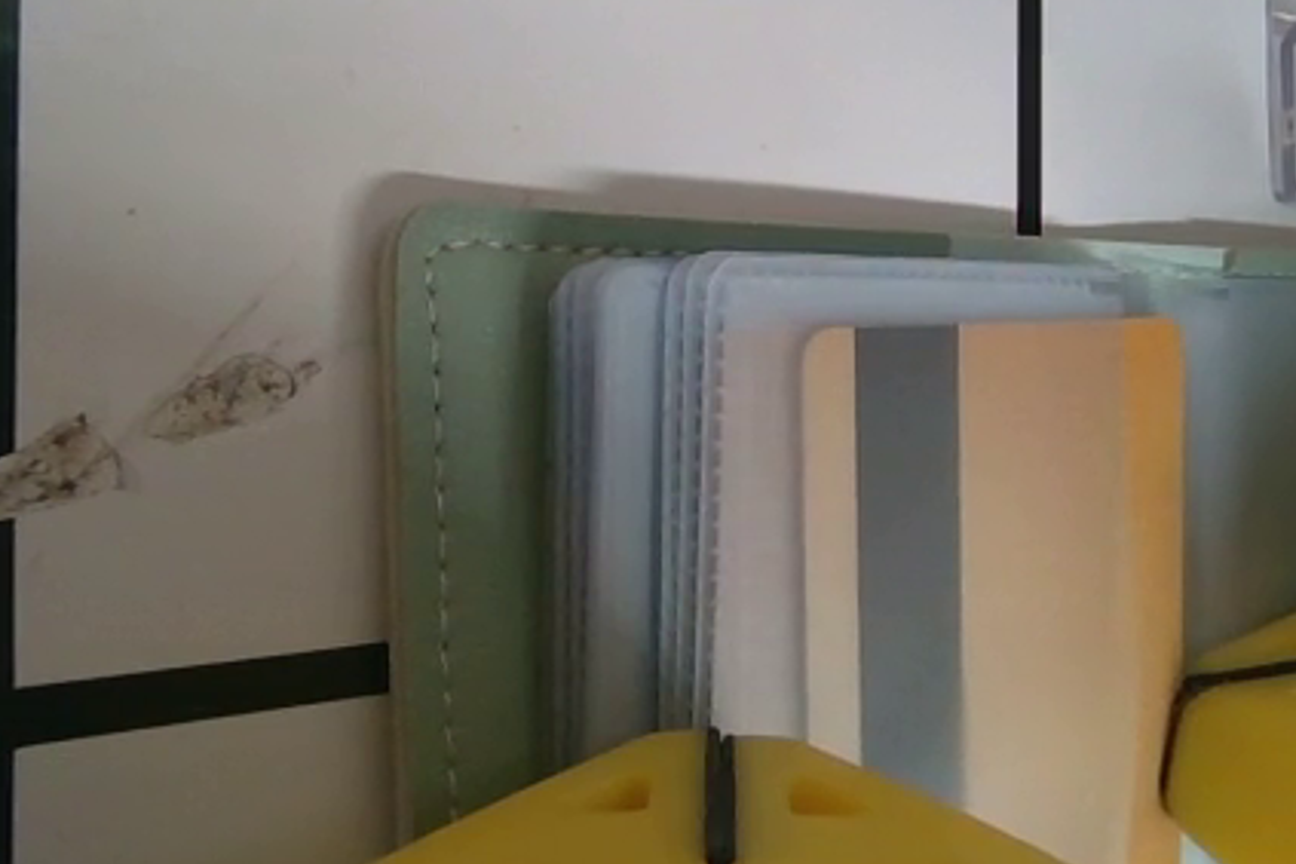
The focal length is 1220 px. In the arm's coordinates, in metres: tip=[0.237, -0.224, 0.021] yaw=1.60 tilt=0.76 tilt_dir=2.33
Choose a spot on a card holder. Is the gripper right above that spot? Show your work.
Card holder: pixel (473, 504)
Going straight down, the gripper lands at: (626, 752)
Gap right in the picture ≈ -0.015 m
Gap up in the picture ≈ 0.022 m
Picture right, in the arm's axes = (cos(yaw), sin(yaw)) = (cos(1.60), sin(1.60)) = (-0.029, 1.000)
Picture up, in the arm's axes = (-sin(yaw), cos(yaw)) = (-1.000, -0.029)
Move = gap right * picture right + gap up * picture up = -0.015 * (-0.029, 1.000) + 0.022 * (-1.000, -0.029) = (-0.022, -0.016) m
Target = tip + move = (0.237, -0.224) + (-0.022, -0.016) = (0.215, -0.240) m
Length of the move = sqrt((-0.022)^2 + (-0.016)^2) = 0.027 m
Lined up (within 0.02 m)? 0.027 >= 0.02, so no
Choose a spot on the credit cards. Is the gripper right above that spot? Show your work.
Credit cards: pixel (991, 565)
Going straight down, the gripper lands at: (626, 752)
Gap right in the picture ≈ 0.031 m
Gap up in the picture ≈ 0.015 m
Picture right, in the arm's axes = (cos(yaw), sin(yaw)) = (cos(1.60), sin(1.60)) = (-0.029, 1.000)
Picture up, in the arm's axes = (-sin(yaw), cos(yaw)) = (-1.000, -0.029)
Move = gap right * picture right + gap up * picture up = 0.031 * (-0.029, 1.000) + 0.015 * (-1.000, -0.029) = (-0.016, 0.031) m
Target = tip + move = (0.237, -0.224) + (-0.016, 0.031) = (0.221, -0.193) m
Length of the move = sqrt((-0.016)^2 + 0.031^2) = 0.035 m
Lined up (within 0.02 m)? 0.035 >= 0.02, so no
